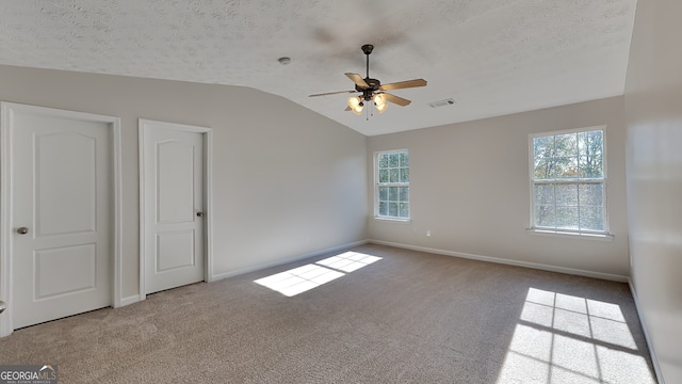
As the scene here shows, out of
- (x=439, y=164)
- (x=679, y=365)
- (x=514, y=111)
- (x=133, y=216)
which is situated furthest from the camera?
(x=439, y=164)

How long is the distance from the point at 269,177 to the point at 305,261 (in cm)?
155

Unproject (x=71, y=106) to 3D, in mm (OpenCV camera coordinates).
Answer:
(-2710, -864, 2979)

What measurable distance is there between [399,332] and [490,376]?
2.63ft

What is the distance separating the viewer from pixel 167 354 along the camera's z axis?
92.4 inches

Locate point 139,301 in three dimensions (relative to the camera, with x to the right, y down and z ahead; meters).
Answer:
(-2.32, 1.26, 3.40)

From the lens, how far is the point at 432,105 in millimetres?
4668

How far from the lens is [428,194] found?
5.73 meters

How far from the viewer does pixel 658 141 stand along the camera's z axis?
179cm

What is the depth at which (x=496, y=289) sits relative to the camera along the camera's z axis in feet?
12.1

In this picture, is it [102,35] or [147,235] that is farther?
[147,235]

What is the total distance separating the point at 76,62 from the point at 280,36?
196 centimetres

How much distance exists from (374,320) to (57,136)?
144 inches

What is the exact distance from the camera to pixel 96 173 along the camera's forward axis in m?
3.19

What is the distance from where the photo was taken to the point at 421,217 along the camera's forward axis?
19.2 ft

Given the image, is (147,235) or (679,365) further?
(147,235)

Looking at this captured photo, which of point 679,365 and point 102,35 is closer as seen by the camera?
point 679,365

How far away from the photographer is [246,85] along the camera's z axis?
4.34 m

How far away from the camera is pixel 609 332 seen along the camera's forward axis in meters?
2.61

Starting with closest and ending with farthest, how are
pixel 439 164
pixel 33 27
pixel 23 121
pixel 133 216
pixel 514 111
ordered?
pixel 33 27
pixel 23 121
pixel 133 216
pixel 514 111
pixel 439 164

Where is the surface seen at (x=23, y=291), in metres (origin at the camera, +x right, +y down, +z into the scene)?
(-3.00, 0.94, 2.80)

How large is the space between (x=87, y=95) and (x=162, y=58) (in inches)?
35.2

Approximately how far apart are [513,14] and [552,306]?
2937 millimetres
